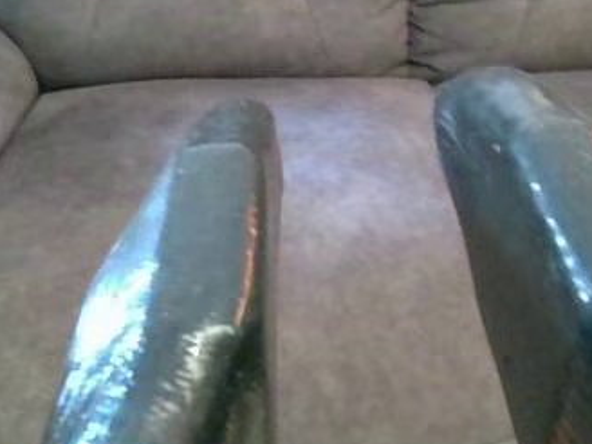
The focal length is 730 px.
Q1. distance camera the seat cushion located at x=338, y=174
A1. 58.5 cm

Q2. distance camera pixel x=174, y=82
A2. 77.5 cm

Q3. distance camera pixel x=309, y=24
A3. 79.5 cm

